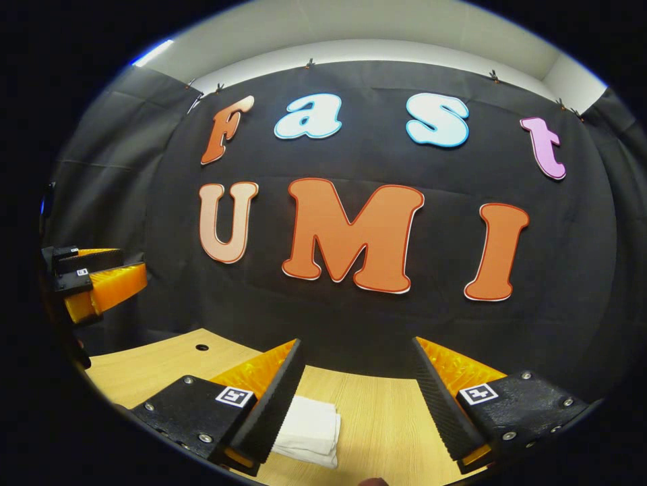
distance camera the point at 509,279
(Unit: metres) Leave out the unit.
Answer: 0.433
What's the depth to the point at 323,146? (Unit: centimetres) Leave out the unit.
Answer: 58.8
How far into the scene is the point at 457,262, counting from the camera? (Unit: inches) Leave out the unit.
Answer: 18.8
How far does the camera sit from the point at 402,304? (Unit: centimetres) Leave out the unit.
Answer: 52.8
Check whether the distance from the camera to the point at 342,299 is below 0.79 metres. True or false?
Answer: true
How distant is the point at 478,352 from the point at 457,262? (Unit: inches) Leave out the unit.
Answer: 14.7
